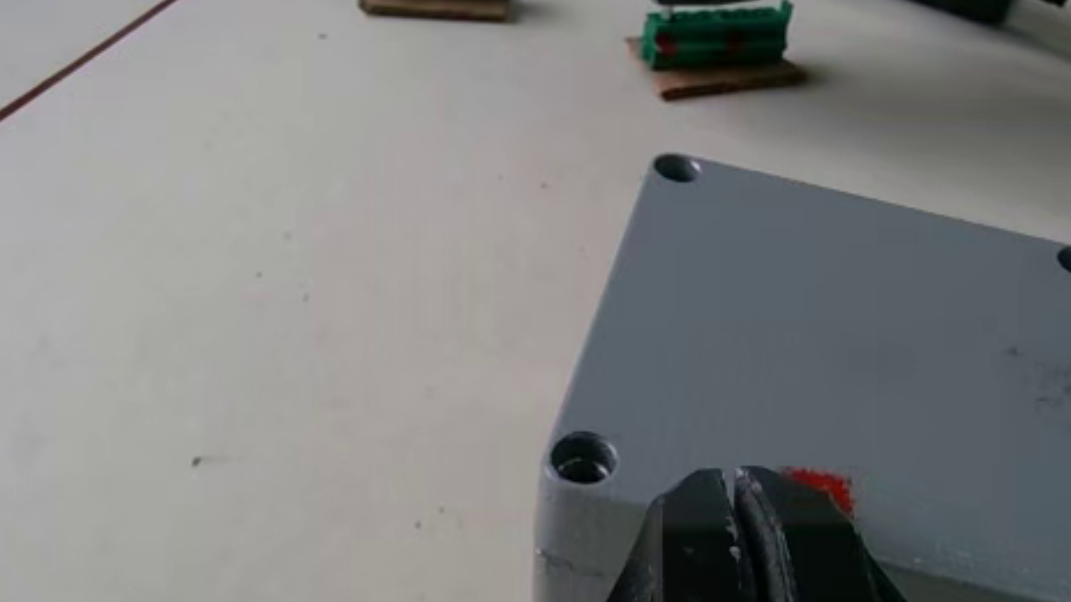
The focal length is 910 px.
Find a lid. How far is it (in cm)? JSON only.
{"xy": [864, 370], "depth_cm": 12.0}
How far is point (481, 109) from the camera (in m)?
0.247
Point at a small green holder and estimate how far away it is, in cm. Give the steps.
Pixel: (716, 35)
Opposite edges: (639, 40), (784, 33)
Apparent span = √((784 − 639)² + (40 − 33)²) = 145 px
Actual span ≈ 4.4 cm
Distance = focal length × actual span / apparent span = 910 × 4.4 / 145 = 27.6 cm
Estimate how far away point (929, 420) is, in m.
0.116
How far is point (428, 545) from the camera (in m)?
0.159
